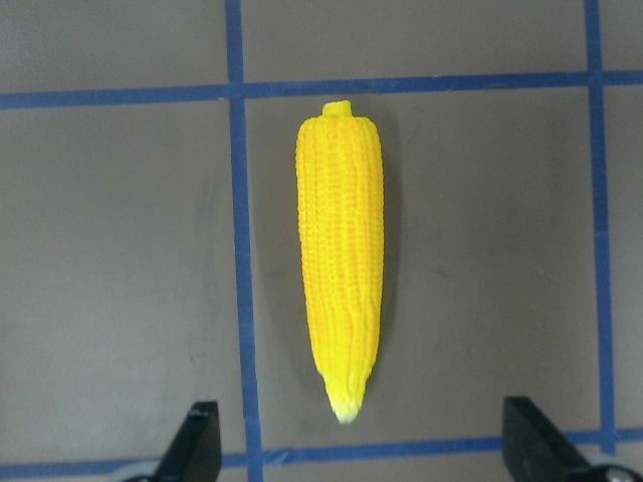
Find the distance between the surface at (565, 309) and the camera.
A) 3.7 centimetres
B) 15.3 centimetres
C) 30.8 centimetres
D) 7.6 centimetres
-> C)
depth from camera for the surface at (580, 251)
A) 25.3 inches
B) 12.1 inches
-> B)
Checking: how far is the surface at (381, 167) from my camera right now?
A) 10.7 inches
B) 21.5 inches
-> A)
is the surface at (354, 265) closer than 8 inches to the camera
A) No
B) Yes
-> A)
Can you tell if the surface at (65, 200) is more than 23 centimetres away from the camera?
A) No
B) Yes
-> B)
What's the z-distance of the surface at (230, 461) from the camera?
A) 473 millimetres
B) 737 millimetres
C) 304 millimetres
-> C)
